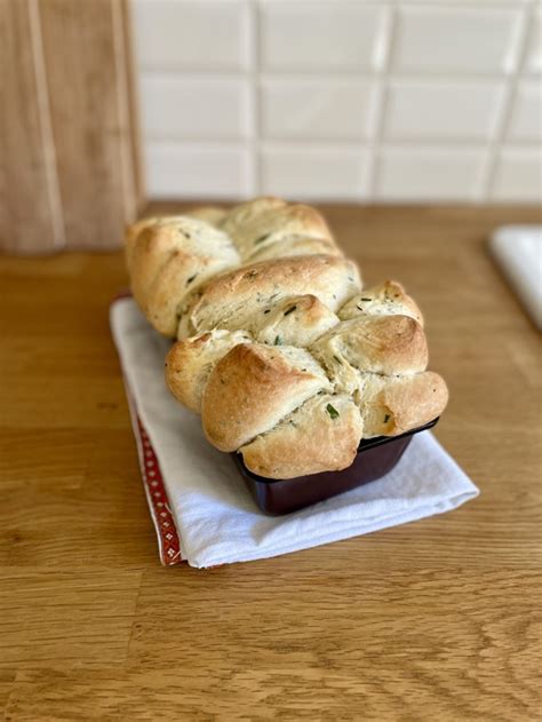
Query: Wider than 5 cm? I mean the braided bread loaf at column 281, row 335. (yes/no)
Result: Yes.
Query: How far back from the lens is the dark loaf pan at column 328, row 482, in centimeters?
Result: 57.9 cm.
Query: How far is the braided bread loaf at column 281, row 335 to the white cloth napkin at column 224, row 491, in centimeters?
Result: 10.3 cm.
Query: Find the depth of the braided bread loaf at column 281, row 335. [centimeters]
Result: 57.3 cm.
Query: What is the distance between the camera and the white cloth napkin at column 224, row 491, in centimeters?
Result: 59.4 cm.
